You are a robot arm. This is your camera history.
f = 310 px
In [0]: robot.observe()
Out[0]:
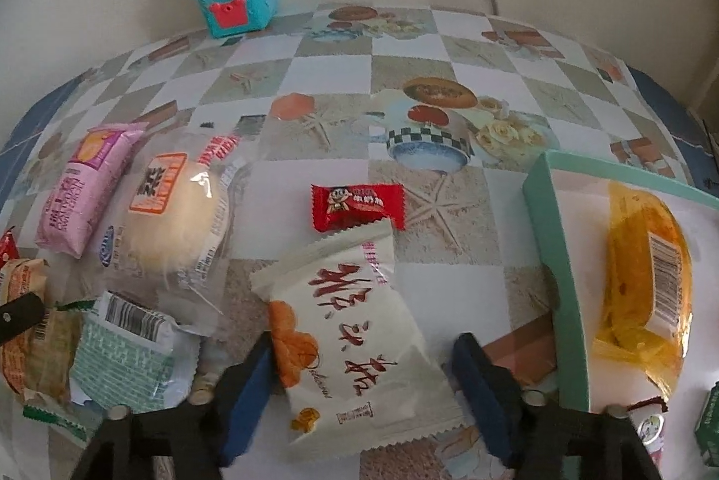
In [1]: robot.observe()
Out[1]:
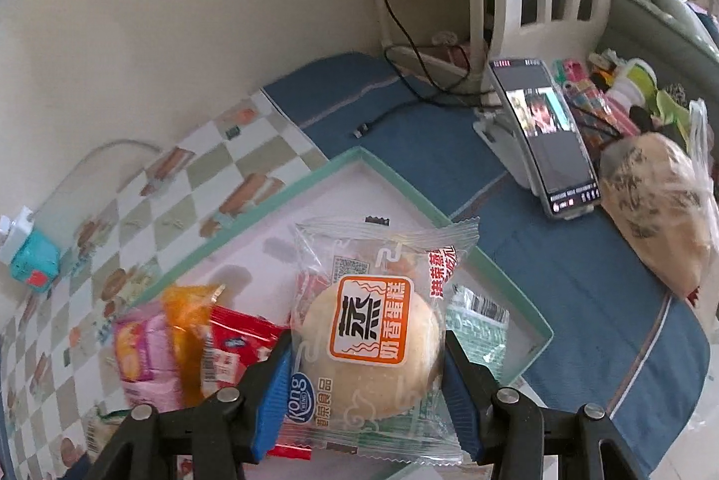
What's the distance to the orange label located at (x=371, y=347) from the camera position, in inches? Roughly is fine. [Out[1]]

4 inches.

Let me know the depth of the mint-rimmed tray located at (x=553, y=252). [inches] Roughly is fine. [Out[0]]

5 inches.

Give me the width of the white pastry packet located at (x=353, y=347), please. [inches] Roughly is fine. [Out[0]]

2 inches.

